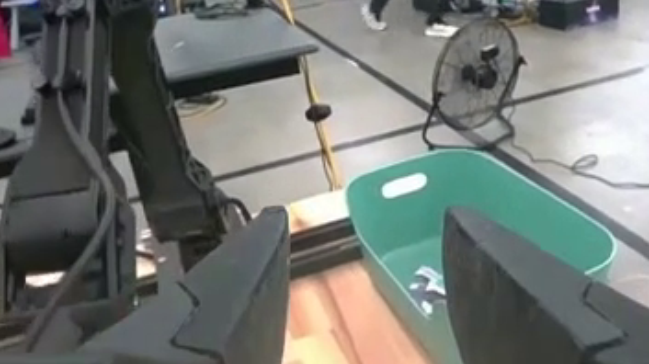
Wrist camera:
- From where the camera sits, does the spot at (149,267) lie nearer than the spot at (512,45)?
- Yes.
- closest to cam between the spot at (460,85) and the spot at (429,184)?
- The spot at (429,184).
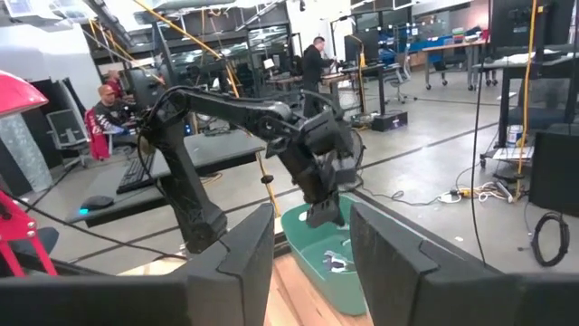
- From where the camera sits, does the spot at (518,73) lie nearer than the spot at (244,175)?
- Yes.
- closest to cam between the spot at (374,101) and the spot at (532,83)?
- The spot at (532,83).
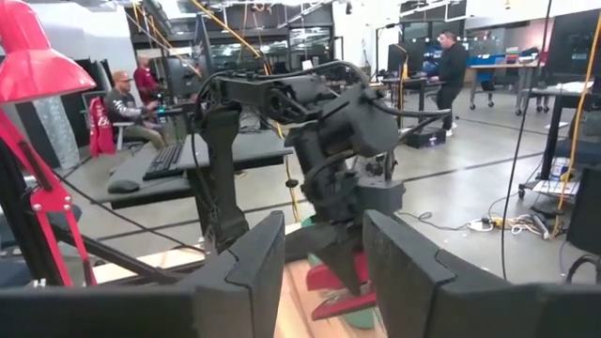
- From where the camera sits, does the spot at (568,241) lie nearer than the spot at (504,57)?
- Yes.
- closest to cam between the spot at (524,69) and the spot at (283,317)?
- The spot at (283,317).
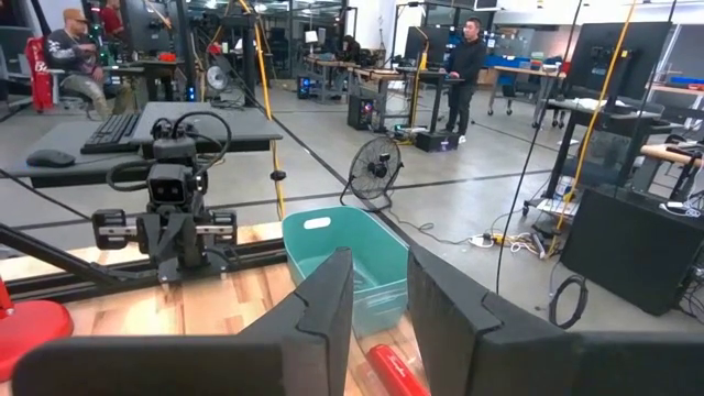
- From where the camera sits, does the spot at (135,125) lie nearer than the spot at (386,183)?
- Yes.
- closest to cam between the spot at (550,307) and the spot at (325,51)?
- The spot at (550,307).
